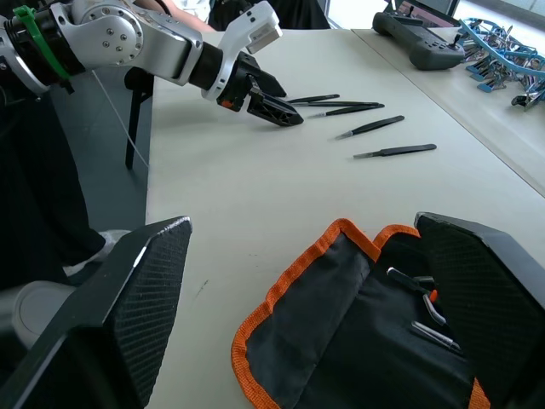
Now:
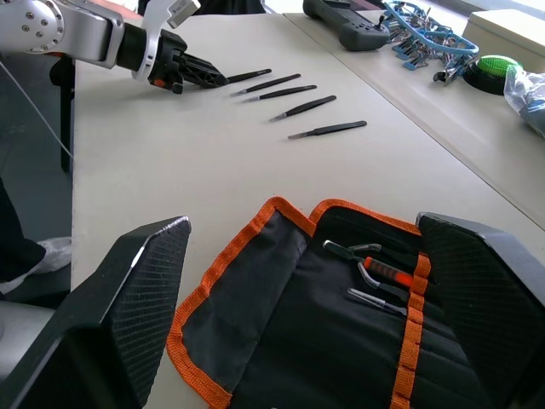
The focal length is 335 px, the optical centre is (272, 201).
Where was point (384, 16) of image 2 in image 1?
[459, 35]
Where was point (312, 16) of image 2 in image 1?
[382, 33]
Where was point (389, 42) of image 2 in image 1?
[463, 61]
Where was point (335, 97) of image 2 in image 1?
[403, 117]
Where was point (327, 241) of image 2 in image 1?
[391, 268]
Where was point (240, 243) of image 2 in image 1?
[305, 262]
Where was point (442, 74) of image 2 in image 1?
[522, 98]
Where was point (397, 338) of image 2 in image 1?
[465, 383]
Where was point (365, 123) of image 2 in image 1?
[435, 147]
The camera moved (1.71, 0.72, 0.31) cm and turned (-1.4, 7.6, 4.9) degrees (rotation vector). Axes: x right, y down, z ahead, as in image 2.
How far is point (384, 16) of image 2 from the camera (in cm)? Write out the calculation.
In image 1: (459, 35)
Lens distortion: small
Without the rotation = (459, 35) rotated by (1.4, -7.6, -4.9) degrees = (392, 22)
Shift in x = 392 − 384 = 8 px, too small to triangulate
Estimated depth ≈ 58.6 cm
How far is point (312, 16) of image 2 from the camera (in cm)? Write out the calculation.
In image 1: (382, 33)
Lens distortion: small
Without the rotation = (382, 33) rotated by (1.4, -7.6, -4.9) degrees = (321, 21)
Shift in x = 321 − 312 = 9 px, too small to triangulate
Estimated depth ≈ 65.0 cm
